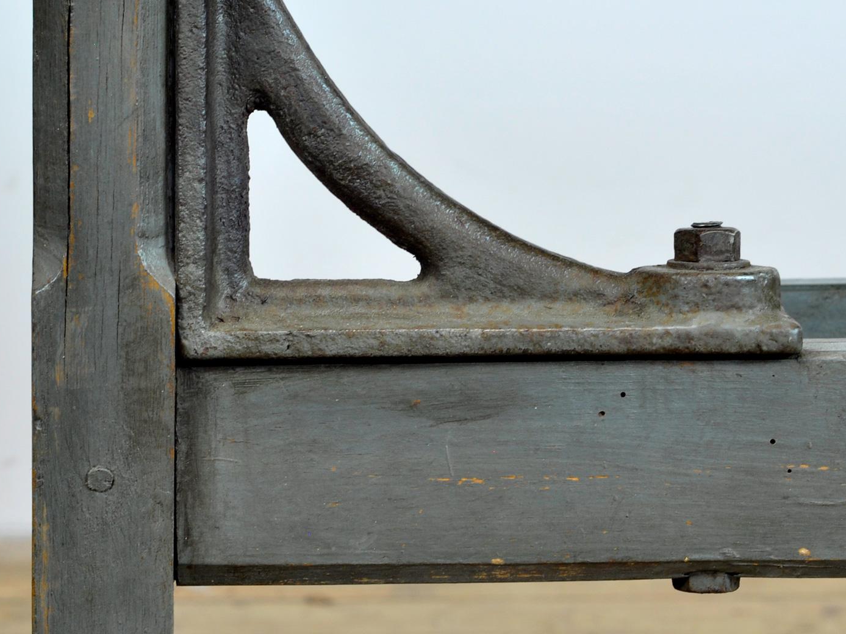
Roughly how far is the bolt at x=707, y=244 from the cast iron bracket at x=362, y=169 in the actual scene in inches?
about 4.3 in
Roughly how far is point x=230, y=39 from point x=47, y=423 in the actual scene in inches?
about 5.0 in
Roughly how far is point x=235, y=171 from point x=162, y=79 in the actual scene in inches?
about 1.5 in
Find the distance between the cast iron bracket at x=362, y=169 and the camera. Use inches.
about 21.8 in
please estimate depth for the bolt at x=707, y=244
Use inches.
about 22.0 in
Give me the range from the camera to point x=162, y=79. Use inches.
about 20.9 in
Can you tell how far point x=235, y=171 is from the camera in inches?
about 21.7 in
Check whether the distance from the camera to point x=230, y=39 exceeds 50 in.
nope
